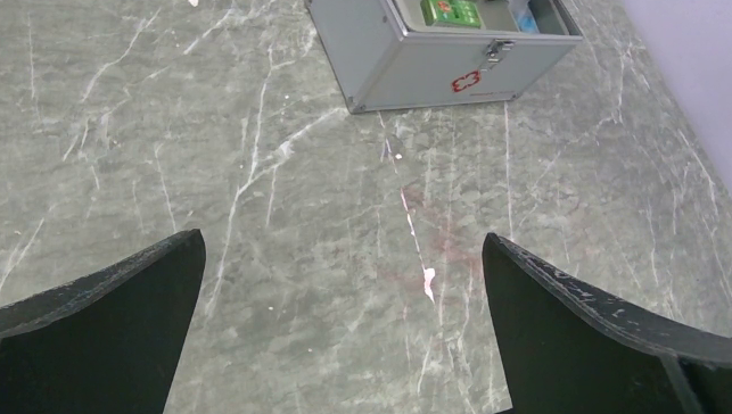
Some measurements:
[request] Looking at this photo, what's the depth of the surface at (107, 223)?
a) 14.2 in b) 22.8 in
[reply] a
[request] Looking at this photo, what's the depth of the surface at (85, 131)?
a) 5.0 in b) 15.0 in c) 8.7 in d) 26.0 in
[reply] b
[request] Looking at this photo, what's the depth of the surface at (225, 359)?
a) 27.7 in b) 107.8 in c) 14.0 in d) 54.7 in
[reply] c
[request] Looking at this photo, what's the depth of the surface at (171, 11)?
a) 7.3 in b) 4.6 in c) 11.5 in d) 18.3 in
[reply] d
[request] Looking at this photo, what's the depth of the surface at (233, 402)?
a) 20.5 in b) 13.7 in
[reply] b
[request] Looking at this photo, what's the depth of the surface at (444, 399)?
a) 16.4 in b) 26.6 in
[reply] a
